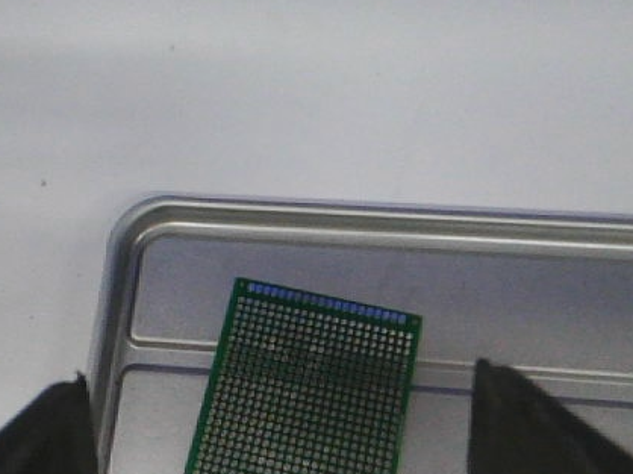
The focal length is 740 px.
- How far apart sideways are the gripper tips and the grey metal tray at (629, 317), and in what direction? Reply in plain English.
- The lateral move that lines the hand up with the grey metal tray at (629, 317) is 0.107 meters right.
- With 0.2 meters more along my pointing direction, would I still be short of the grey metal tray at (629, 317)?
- no
